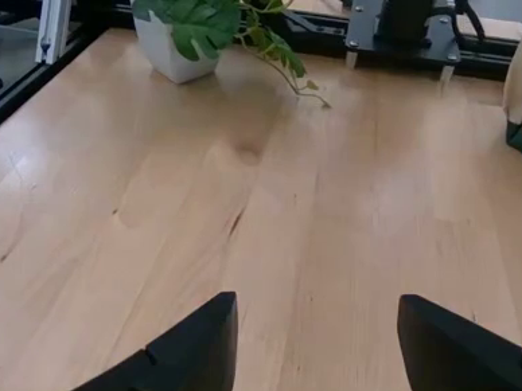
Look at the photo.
Operator: If a perception system reported the plant located at (205, 20)'s side relative to the gripper in the camera view without error, which side would it report, right or left?
Robot: left
Operator: Turned upside down, would this picture show the plant located at (205, 20) on the gripper's left?
Robot: no
